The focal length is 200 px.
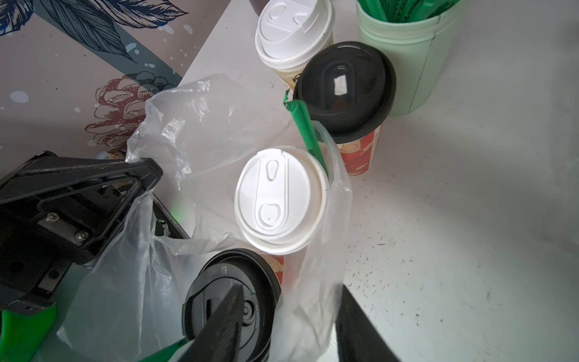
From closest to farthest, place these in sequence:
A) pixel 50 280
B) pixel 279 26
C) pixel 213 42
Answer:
pixel 50 280 → pixel 279 26 → pixel 213 42

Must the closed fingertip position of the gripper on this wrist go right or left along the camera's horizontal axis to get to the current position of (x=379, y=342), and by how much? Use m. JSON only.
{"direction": "right", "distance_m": 0.028}

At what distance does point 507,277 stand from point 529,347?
0.064m

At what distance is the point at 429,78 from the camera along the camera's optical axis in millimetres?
260

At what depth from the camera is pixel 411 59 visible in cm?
21.9

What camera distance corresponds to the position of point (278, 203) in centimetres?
16.6

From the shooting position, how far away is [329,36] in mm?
210

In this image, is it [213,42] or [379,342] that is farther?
[213,42]

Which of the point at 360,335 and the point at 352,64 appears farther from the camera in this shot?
the point at 352,64

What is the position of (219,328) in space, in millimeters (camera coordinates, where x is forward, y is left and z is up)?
(68, 23, -47)

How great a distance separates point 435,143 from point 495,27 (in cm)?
18.7

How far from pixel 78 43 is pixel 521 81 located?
80.1 cm

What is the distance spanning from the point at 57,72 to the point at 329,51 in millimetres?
597

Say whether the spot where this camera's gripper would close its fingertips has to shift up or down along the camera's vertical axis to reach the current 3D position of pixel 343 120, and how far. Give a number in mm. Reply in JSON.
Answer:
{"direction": "up", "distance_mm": 94}

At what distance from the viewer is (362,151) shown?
0.216 meters

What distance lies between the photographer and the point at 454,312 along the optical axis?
0.805ft

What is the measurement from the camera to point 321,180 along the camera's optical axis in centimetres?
16.1

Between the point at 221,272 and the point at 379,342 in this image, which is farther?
the point at 221,272

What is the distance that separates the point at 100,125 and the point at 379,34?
66.6 centimetres

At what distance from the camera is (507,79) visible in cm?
28.1

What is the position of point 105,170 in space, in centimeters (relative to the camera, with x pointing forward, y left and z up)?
(13.8, 12.5, 0.5)

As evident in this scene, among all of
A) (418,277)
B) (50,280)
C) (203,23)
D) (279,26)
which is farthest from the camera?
(203,23)

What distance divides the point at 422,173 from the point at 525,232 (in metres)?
0.121

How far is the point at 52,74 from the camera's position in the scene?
1.410 ft

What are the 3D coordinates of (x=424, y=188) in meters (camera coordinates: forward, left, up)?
(0.288, -0.193, -0.013)

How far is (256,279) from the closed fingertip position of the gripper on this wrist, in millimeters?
79

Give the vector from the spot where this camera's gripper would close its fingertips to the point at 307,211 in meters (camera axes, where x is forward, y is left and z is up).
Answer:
(0.060, -0.014, 0.027)
